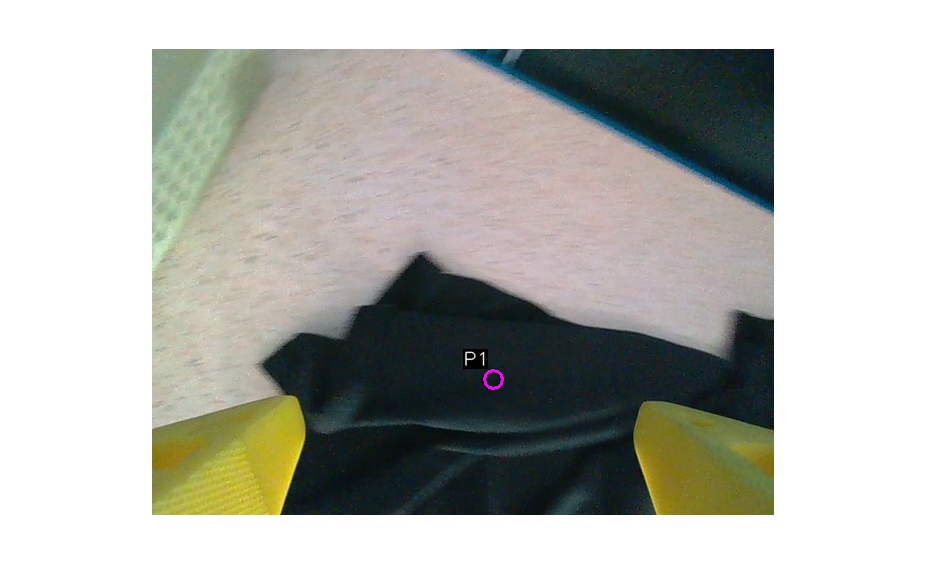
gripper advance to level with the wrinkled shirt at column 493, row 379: 166 mm.
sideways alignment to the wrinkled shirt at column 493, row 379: Right: 20 mm.
